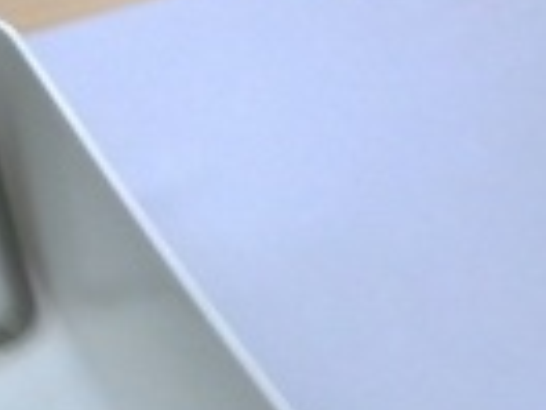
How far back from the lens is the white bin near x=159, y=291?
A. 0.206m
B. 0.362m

A

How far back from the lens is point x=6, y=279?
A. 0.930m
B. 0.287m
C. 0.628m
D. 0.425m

B

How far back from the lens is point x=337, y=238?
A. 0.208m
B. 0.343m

B

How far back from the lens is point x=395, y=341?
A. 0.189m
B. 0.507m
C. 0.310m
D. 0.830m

C

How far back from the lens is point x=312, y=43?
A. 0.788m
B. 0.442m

B

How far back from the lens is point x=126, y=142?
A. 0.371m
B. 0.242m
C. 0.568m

A

